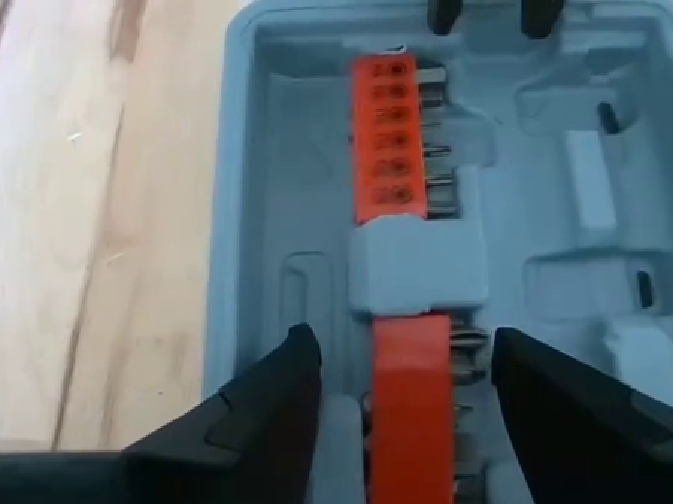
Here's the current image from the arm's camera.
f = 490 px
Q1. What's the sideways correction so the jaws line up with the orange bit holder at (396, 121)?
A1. 0.4 centimeters to the left or so.

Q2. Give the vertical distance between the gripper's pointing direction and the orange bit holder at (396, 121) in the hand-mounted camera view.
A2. Nudge it 4.8 centimeters up.

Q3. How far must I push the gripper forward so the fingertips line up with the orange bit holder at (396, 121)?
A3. About 2.7 centimeters, forward only.

